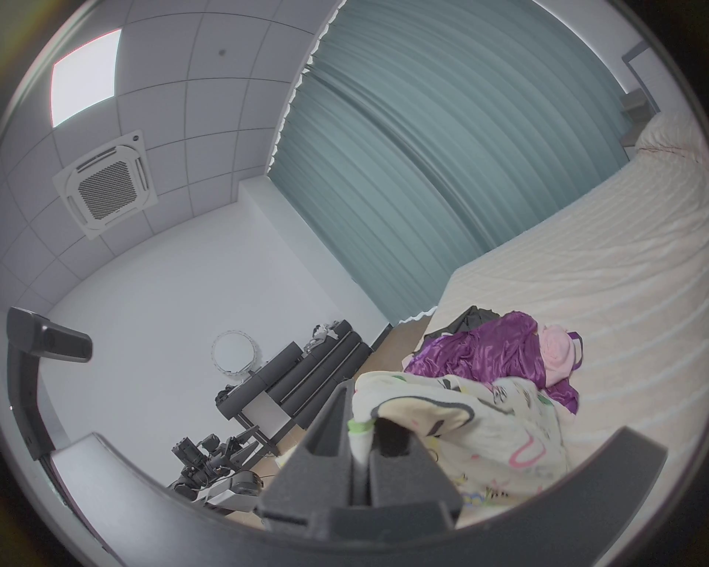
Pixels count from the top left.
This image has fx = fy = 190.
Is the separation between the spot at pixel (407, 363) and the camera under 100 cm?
Yes
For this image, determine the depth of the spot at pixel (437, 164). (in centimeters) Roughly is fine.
126
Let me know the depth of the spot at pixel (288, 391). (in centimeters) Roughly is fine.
162
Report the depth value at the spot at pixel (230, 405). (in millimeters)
1293
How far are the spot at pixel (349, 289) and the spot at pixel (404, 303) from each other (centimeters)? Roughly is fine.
72
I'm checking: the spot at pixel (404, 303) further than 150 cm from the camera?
Yes
